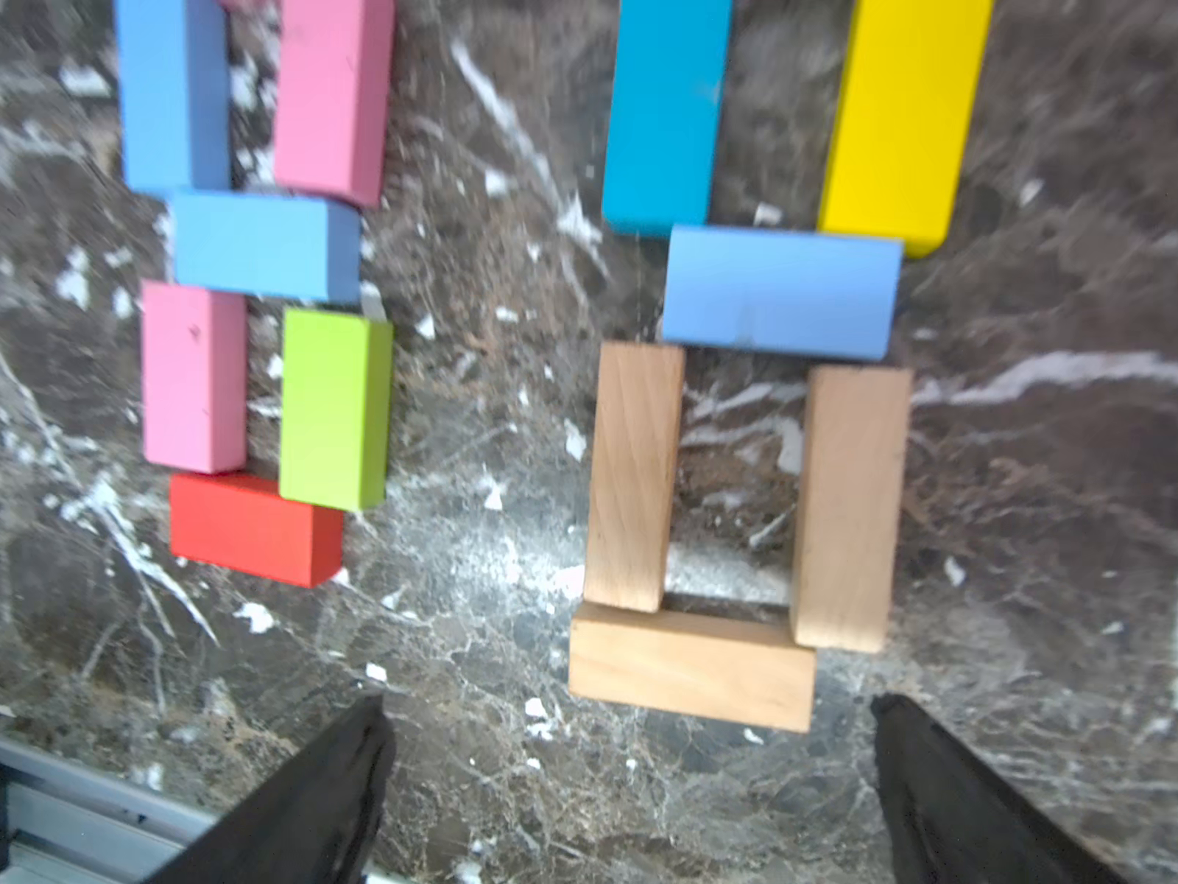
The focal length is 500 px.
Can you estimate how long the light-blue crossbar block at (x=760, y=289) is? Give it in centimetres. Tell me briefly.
The true length of the light-blue crossbar block at (x=760, y=289), not its pixel size, is 6.1cm.

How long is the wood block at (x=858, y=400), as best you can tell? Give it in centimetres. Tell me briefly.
The length of the wood block at (x=858, y=400) is about 7.4cm.

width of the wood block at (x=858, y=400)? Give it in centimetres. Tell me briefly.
The span of the wood block at (x=858, y=400) from edge to edge is 2.6cm.

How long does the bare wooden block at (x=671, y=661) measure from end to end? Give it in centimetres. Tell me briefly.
The estimated length of the bare wooden block at (x=671, y=661) is 7.3cm.

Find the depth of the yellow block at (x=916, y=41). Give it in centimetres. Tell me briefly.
The estimated depth of the yellow block at (x=916, y=41) from the camera is 12.1cm.

